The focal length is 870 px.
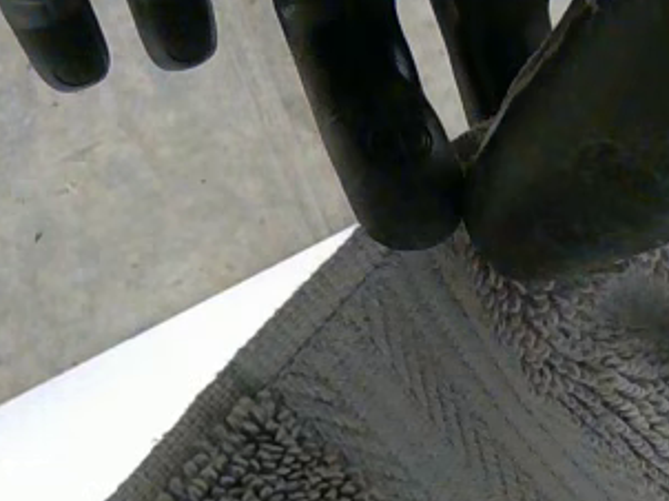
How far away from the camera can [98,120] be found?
27.01 inches

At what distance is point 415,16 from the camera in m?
0.788

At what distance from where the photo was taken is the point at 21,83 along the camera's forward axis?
663 mm

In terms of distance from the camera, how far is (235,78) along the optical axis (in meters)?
0.727

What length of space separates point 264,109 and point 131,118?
0.353 ft

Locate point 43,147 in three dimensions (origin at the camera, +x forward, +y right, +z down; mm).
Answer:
(671, -210, -74)

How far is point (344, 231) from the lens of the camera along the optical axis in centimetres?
77.0

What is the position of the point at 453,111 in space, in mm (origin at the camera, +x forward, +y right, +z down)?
(813, 112, -128)

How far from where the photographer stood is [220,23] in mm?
719

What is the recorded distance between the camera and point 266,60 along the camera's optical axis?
737mm

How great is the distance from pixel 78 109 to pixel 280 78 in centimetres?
16.2

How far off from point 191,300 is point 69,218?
111 millimetres

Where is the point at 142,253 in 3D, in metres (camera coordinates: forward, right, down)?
(0.705, -0.148, 0.004)

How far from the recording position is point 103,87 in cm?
68.6

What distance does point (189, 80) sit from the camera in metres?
0.712
